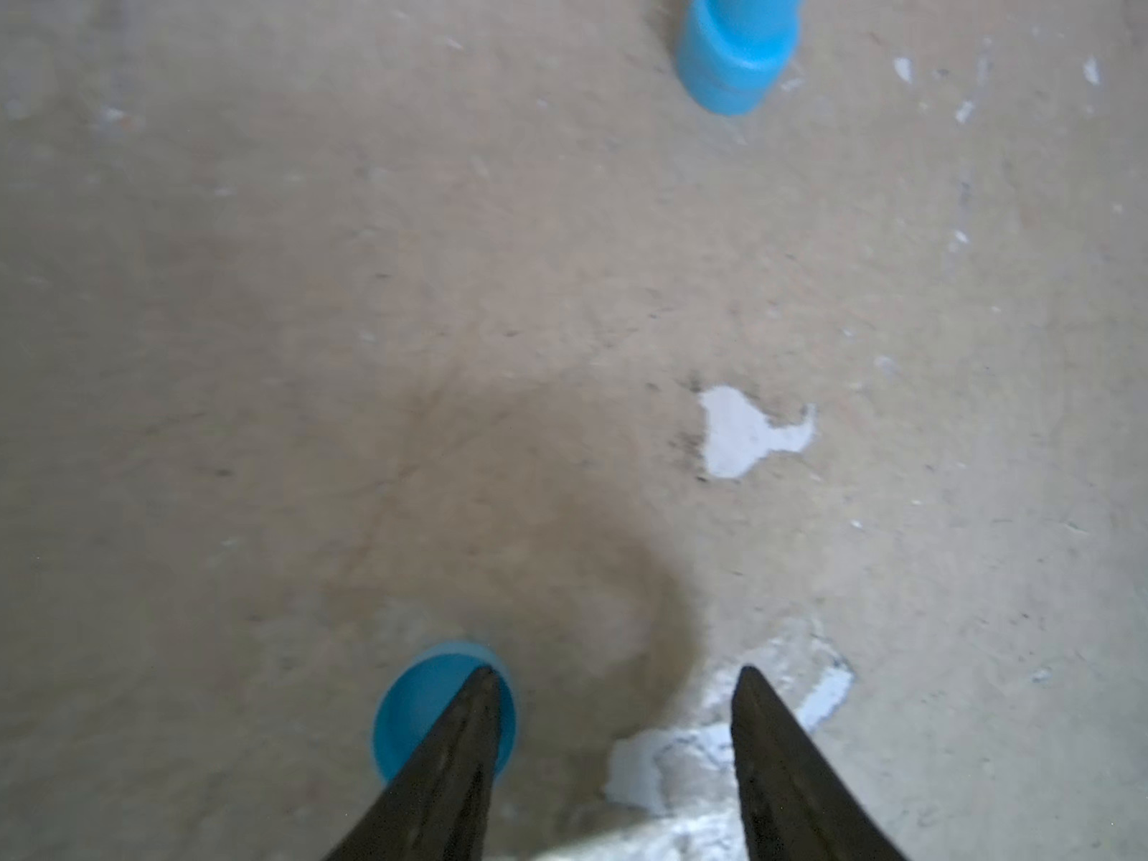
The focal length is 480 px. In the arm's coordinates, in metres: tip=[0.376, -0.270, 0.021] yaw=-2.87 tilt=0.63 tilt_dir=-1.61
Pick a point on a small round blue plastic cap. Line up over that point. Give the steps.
Small round blue plastic cap: at (429, 683)
Going straight down, the gripper lands at: (612, 677)
Error right in the image ≈ -0.037 m
Error up in the image ≈ 0.002 m
Image right, in the arm's axes = (cos(yaw), sin(yaw)) = (cos(-2.87), sin(-2.87)) = (-0.963, -0.268)
Image up, in the arm's axes = (-sin(yaw), cos(yaw)) = (0.268, -0.963)
Move = error right × image right + error up × image up = -0.037 × (-0.963, -0.268) + 0.002 × (0.268, -0.963) = (0.036, 0.008) m
Target = tip + move = (0.376, -0.270) + (0.036, 0.008) = (0.412, -0.262) m
Distance to move = √(0.036² + 0.008²) = 0.037 m
Already lined up (within 0.02 m)? 0.037 ≥ 0.02, so no
